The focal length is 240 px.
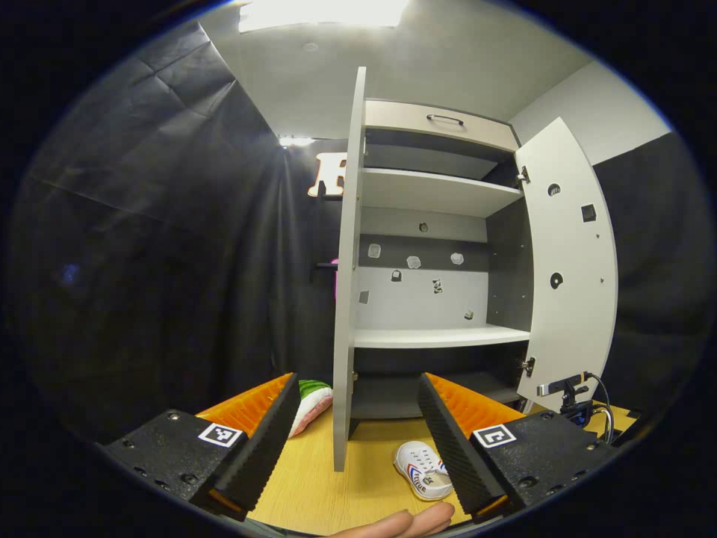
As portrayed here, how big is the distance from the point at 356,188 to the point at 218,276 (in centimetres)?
61.9

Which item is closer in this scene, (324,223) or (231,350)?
(231,350)

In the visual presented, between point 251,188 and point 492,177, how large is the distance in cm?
91.2

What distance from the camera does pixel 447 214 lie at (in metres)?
0.748

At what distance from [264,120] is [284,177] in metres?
0.359

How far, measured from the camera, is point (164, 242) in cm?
41.0

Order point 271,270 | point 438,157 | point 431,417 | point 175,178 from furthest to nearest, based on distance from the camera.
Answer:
point 271,270 → point 438,157 → point 175,178 → point 431,417

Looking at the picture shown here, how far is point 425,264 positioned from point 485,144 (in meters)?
0.474

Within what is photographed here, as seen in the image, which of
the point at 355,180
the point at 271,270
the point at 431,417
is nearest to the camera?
the point at 431,417

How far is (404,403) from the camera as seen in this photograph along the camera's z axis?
0.460m

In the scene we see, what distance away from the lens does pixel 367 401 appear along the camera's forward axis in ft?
1.561

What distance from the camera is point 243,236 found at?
0.862 meters

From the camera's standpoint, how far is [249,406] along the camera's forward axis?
0.093 meters

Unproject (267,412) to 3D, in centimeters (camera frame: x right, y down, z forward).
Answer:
(-4.5, 8.0, 9.1)

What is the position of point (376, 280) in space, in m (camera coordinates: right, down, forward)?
(0.056, 0.041, 0.732)

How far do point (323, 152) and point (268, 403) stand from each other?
126.9 cm

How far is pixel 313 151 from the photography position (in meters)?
1.112

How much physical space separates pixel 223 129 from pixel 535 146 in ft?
3.084

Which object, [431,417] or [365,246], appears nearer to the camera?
[431,417]

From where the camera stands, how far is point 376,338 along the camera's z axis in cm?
49.6

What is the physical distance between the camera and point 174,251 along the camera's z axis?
1.475 feet

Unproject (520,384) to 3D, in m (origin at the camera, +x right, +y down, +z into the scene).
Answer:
(0.410, 0.330, 0.433)

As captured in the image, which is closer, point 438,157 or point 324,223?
point 438,157
